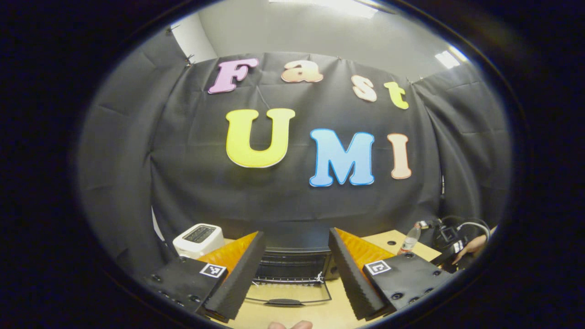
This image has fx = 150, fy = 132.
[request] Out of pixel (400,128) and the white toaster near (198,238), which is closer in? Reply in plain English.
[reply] The white toaster near (198,238), it seems.
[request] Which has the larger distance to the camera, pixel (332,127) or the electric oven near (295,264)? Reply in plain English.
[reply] Pixel (332,127), I'd say.
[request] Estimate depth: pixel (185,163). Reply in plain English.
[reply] That's 61.3 cm.
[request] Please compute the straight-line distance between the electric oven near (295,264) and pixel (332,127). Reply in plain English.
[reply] About 70.7 cm apart.
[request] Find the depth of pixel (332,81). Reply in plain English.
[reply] Estimated at 67.6 cm.
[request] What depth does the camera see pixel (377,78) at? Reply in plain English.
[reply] 69.2 cm, roughly.
